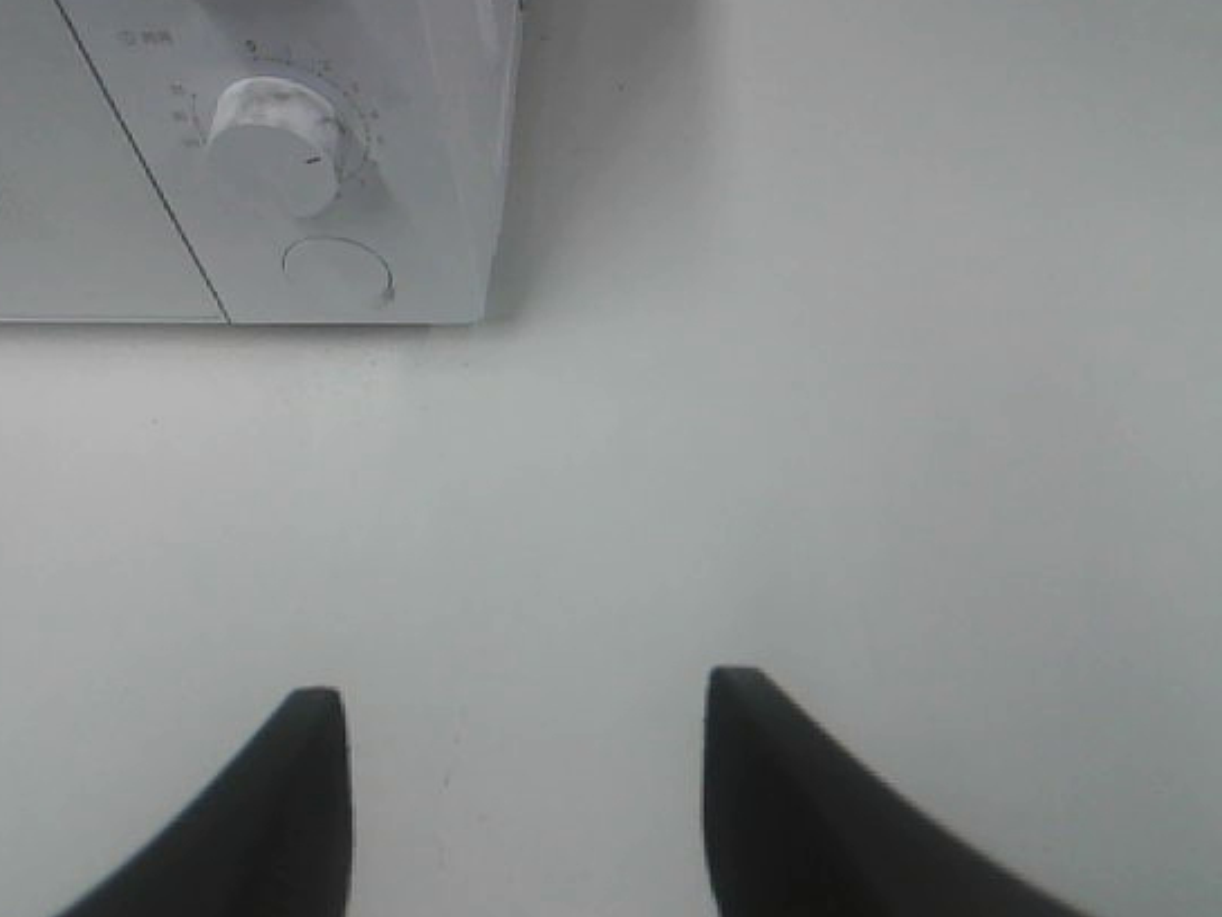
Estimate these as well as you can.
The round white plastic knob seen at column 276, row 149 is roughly 0.034 meters across.
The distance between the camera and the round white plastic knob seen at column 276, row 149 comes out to 0.297 meters.
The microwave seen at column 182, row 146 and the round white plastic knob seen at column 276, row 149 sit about 0.040 meters from each other.
